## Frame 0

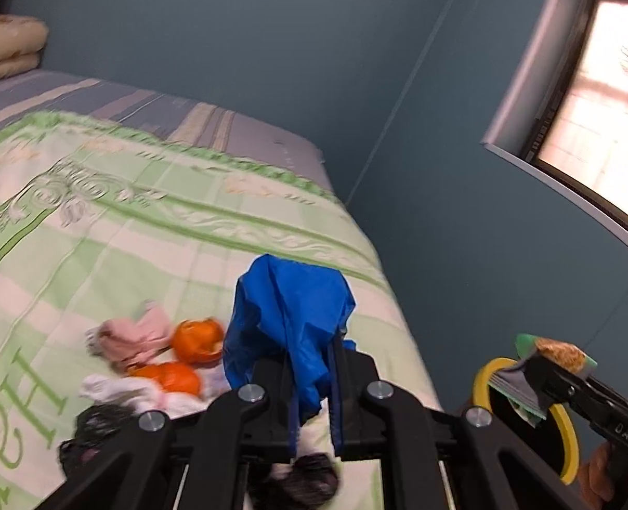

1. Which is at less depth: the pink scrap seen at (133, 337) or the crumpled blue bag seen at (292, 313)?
The crumpled blue bag is nearer the lens.
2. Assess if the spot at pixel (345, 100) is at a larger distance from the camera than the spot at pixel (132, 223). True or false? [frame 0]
true
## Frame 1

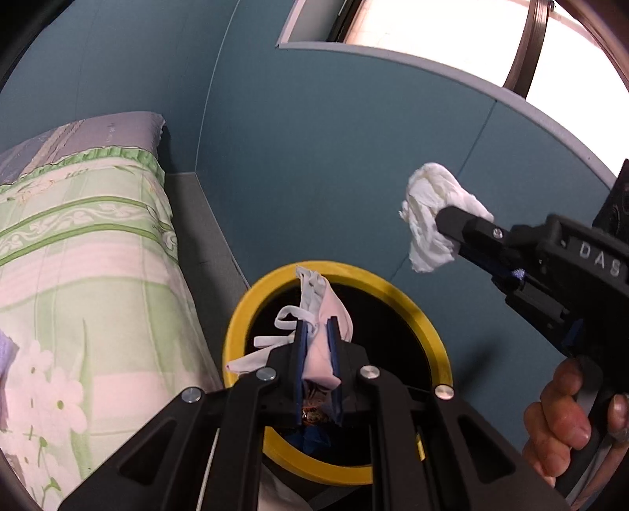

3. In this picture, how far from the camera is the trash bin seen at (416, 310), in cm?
Close to 31.6 centimeters.
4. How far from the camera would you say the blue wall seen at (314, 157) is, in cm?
Depth: 49.9 centimeters.
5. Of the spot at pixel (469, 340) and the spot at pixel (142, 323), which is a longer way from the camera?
The spot at pixel (469, 340) is more distant.
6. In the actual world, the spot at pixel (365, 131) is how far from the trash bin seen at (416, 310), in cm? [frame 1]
roughly 31.8 centimeters
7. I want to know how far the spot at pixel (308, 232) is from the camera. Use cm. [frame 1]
It's roughly 56.9 centimeters from the lens.
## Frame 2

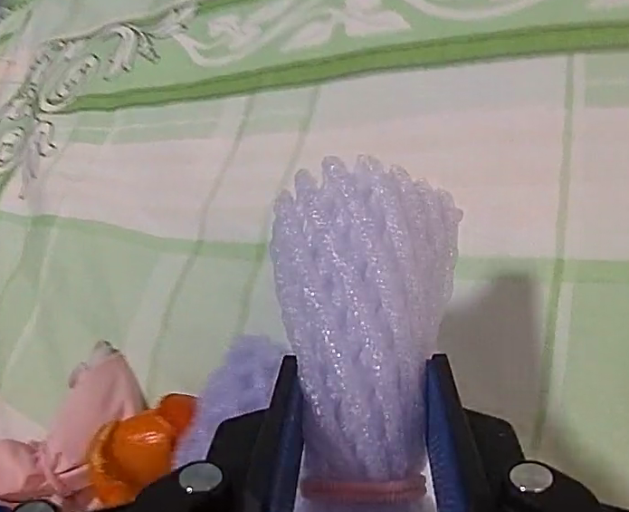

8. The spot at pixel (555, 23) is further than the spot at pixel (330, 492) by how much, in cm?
Depth difference is 10.9 centimeters.
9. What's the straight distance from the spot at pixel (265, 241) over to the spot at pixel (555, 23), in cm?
They're about 16.0 centimeters apart.
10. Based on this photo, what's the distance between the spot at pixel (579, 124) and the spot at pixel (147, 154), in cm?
I get 24.3 centimeters.
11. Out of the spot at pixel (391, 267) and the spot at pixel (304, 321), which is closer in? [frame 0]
I'd say the spot at pixel (304, 321).
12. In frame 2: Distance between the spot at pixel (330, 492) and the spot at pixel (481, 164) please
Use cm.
14.3 centimeters or so.
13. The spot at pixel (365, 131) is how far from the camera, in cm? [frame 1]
Somewhere near 38.1 centimeters.
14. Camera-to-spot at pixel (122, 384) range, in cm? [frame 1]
14.5 centimeters or so.
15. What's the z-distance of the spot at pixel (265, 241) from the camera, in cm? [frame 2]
Estimated at 24.6 centimeters.
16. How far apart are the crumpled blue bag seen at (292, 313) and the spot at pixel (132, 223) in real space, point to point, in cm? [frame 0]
That's roughly 42.9 centimeters.
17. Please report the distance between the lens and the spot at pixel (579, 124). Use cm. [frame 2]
Roughly 18.3 centimeters.
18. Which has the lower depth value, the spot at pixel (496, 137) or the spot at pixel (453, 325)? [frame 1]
The spot at pixel (496, 137) is nearer.
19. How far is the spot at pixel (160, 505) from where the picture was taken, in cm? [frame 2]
The camera is 7.1 centimeters from the spot at pixel (160, 505).
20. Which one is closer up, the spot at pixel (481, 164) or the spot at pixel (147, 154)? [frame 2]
The closer one is the spot at pixel (481, 164).
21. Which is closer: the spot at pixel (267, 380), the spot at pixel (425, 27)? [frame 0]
The nearer one is the spot at pixel (267, 380).
